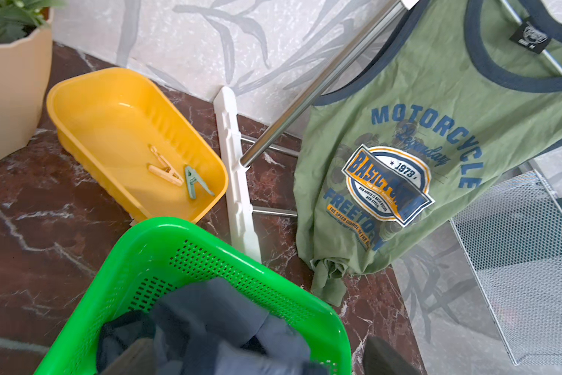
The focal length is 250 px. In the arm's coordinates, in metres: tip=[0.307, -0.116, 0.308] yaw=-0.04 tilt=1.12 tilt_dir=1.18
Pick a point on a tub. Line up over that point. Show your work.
Tub: pixel (76, 98)
Going straight down, the gripper lands at: (117, 363)
Error right in the image ~ -0.139 m
Error up in the image ~ 0.304 m
Image right, in the arm's axes = (cos(yaw), sin(yaw)) = (cos(-0.04), sin(-0.04)) = (0.999, -0.040)
Image up, in the arm's axes = (-sin(yaw), cos(yaw)) = (0.040, 0.999)
Move = error right * image right + error up * image up = -0.139 * (0.999, -0.040) + 0.304 * (0.040, 0.999) = (-0.127, 0.309) m
Target = tip + move = (0.307, -0.116) + (-0.127, 0.309) = (0.180, 0.193) m
Distance to move = sqrt((-0.127)**2 + 0.309**2) = 0.334 m
Lined up before the move (within 0.02 m)? 0.334 >= 0.02, so no
